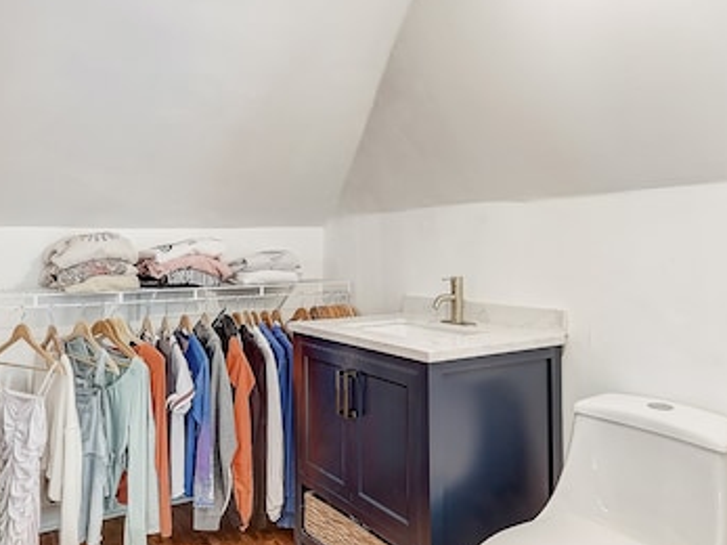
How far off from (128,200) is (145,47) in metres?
0.77

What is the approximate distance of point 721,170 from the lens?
5.78 feet

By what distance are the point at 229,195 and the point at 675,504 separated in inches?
79.3

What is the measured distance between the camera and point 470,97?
2213 millimetres

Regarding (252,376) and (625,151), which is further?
(252,376)

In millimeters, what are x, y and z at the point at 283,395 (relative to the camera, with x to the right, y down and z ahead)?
(-341, 506, 2552)

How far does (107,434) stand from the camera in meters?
2.23

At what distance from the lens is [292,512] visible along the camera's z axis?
2594mm

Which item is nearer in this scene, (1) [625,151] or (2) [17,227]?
(1) [625,151]

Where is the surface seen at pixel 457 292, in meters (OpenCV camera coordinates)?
(0.34, 0.07, 2.39)

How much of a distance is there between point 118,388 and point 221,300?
2.54 feet

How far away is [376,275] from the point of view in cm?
295

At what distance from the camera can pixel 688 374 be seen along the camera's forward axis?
1.85 m

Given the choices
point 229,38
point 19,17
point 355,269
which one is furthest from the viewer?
point 355,269

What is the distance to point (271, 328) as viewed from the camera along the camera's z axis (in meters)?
2.66

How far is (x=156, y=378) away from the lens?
2.30 meters

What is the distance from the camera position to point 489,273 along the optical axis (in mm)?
2409

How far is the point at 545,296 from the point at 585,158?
19.1 inches

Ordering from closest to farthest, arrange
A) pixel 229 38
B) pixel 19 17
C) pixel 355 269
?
pixel 19 17 → pixel 229 38 → pixel 355 269

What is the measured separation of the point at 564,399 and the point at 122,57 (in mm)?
1892

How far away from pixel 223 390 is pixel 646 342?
148 cm

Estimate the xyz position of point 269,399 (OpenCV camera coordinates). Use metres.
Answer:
(-0.39, 0.51, 2.48)
